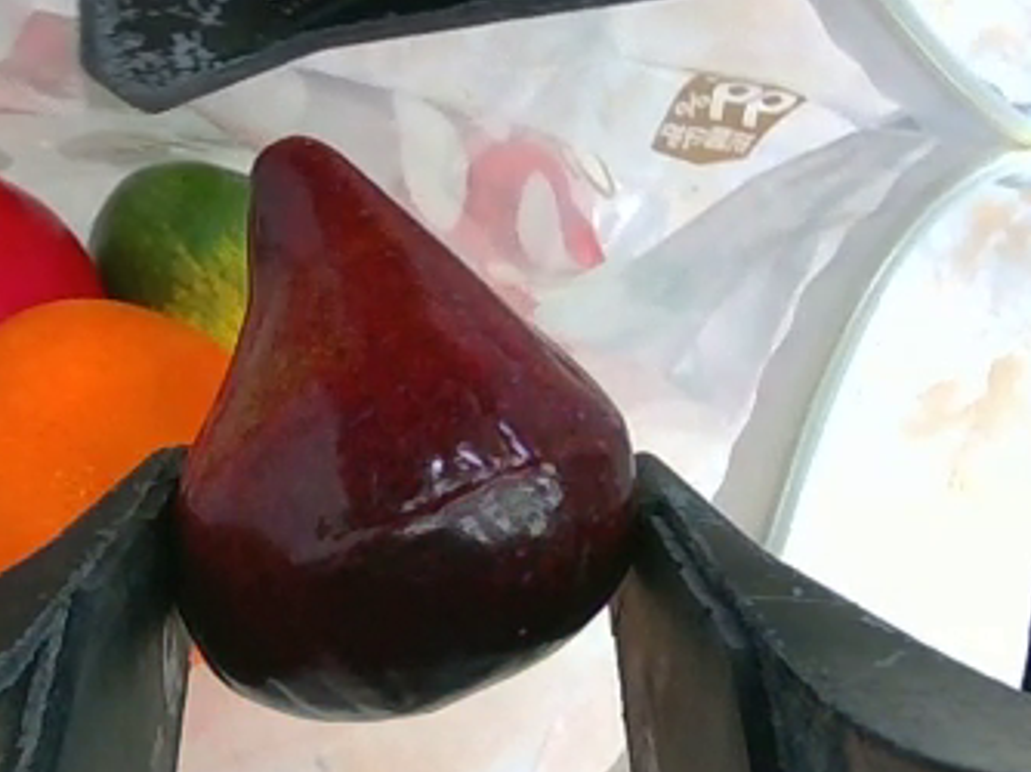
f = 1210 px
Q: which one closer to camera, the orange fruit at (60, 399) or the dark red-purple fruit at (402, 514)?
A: the dark red-purple fruit
